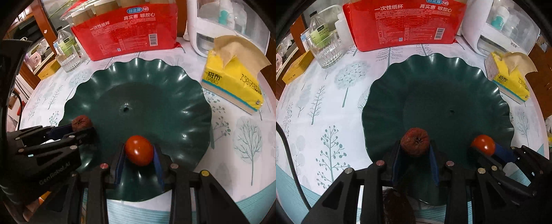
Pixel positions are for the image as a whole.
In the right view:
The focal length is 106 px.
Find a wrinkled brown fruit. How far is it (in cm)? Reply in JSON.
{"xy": [415, 142], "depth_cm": 10.6}
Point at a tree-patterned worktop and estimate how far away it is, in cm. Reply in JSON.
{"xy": [327, 96], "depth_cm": 16.1}
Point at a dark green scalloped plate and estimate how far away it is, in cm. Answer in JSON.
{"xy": [436, 89], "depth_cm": 16.6}
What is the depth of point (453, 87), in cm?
16.9
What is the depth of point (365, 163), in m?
0.123
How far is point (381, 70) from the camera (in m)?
0.189
